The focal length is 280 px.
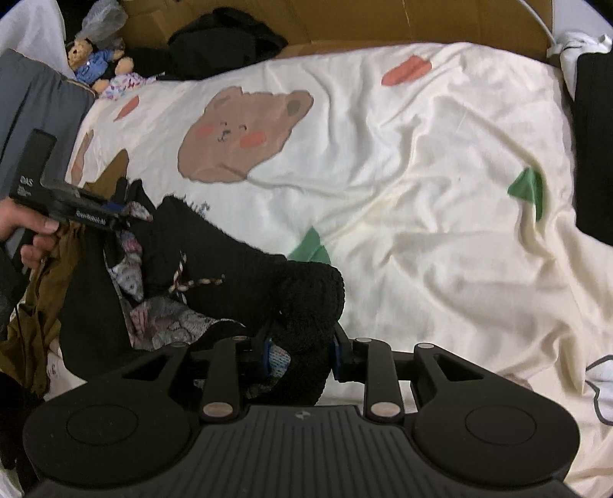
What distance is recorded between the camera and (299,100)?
0.311 meters

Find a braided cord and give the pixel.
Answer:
[184,283]

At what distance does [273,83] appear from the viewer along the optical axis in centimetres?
35.4

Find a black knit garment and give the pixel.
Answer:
[245,264]

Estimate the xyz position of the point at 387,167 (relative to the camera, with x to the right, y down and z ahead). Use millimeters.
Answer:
(71, -78, 225)

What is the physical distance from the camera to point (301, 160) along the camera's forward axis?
265mm

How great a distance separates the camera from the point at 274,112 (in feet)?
1.043

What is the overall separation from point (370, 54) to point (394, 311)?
13.51 inches

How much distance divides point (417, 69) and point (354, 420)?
1.179 feet

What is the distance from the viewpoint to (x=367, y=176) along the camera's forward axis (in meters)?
0.228

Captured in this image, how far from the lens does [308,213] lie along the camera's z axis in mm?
237

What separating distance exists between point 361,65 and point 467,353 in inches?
13.65

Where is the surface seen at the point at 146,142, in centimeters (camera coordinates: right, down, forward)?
(-30.5, -22.6, 45.3)

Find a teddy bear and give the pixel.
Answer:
[95,61]

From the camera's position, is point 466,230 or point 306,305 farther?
point 466,230

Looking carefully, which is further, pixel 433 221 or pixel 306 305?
pixel 433 221

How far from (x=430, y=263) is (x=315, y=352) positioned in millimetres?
115

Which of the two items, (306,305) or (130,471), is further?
(306,305)

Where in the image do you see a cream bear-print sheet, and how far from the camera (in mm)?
(421,172), 218 mm

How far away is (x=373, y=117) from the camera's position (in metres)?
0.249

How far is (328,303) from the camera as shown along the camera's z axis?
0.406 ft
